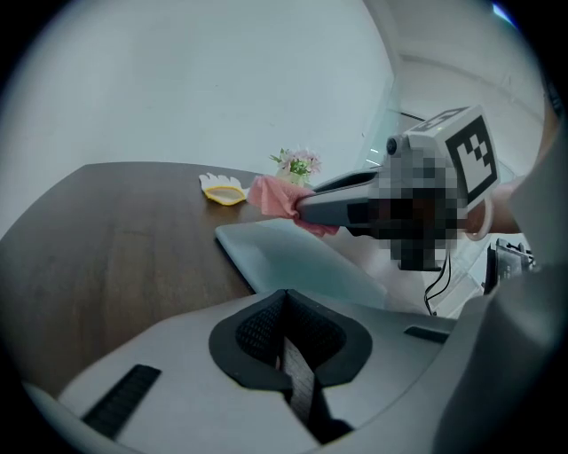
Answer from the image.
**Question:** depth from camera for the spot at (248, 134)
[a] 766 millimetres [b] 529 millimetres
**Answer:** [b] 529 millimetres

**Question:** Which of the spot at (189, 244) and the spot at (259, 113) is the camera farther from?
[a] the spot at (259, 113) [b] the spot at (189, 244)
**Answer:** [a] the spot at (259, 113)

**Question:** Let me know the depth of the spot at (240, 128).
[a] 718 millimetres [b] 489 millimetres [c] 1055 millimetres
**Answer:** [b] 489 millimetres

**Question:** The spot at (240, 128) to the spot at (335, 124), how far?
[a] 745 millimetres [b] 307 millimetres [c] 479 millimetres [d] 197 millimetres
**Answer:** [a] 745 millimetres

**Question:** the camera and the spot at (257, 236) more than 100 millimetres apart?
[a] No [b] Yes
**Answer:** [b] Yes

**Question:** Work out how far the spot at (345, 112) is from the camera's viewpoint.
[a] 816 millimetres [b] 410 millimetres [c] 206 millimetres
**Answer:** [a] 816 millimetres

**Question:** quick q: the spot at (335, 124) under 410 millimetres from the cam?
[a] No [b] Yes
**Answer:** [a] No

